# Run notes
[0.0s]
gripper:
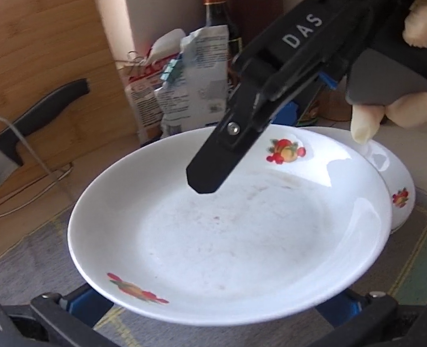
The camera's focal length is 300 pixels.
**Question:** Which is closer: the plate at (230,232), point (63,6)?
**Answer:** Weighing the plate at (230,232) against point (63,6) for camera distance, the nearer is the plate at (230,232).

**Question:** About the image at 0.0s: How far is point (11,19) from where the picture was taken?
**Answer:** From the lens, point (11,19) is about 27.1 cm away.

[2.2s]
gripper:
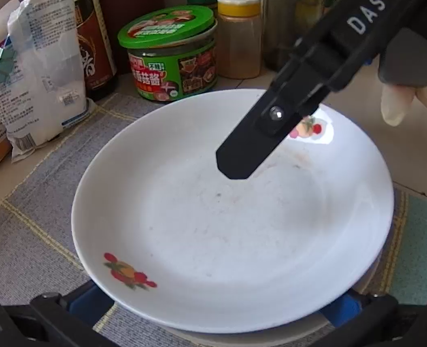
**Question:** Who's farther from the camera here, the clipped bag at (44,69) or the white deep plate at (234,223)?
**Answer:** Of the clipped bag at (44,69) and the white deep plate at (234,223), the more distant from the viewpoint is the clipped bag.

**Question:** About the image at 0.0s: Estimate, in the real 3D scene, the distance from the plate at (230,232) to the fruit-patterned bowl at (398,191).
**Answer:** A straight line from the plate at (230,232) to the fruit-patterned bowl at (398,191) would be 19.1 cm long.

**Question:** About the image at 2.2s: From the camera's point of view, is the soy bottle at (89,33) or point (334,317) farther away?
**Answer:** Of point (334,317) and the soy bottle at (89,33), the more distant from the viewpoint is the soy bottle at (89,33).

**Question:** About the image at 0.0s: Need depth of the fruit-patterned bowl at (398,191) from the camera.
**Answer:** The z-distance from the camera to the fruit-patterned bowl at (398,191) is 25.3 cm.

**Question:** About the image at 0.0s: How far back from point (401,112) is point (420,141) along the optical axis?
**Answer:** The depth gap between point (401,112) and the farther point (420,141) is 23.4 cm.

